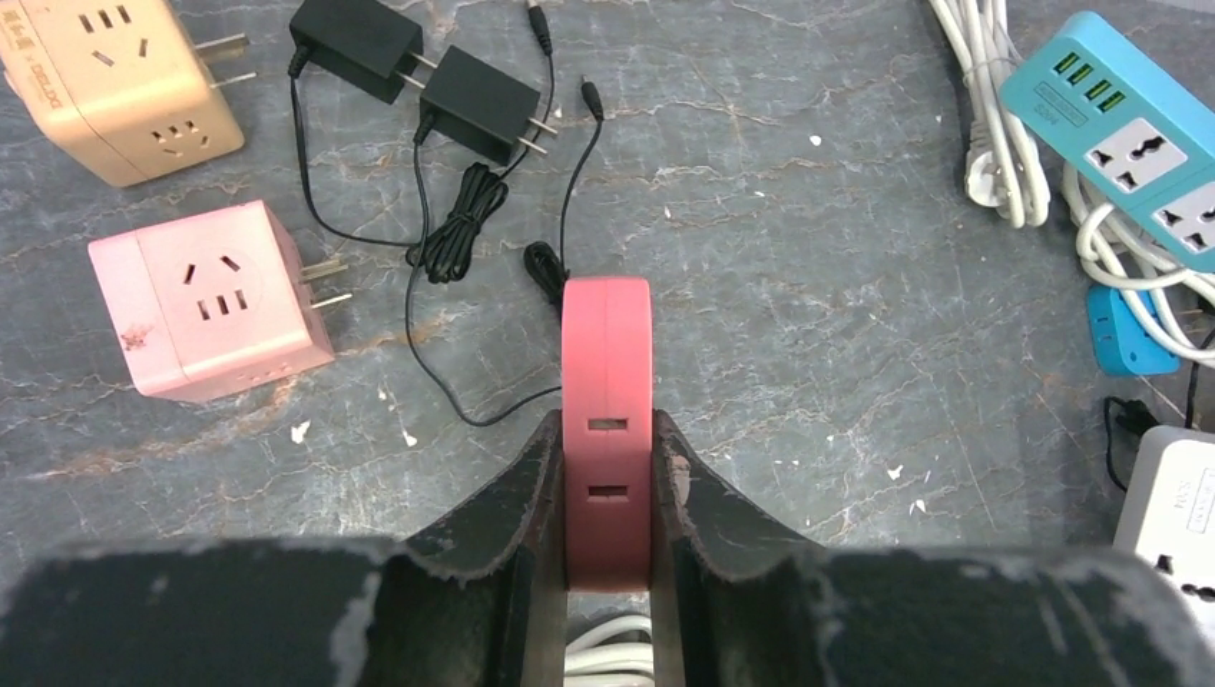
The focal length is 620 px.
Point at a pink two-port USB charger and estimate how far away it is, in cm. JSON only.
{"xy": [606, 344], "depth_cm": 11.3}
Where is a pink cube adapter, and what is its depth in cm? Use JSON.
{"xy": [208, 298], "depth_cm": 22.2}
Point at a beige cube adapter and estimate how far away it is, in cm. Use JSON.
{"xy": [122, 79], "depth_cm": 22.7}
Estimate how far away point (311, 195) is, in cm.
29.2
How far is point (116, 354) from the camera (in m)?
0.262
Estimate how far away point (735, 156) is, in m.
0.357
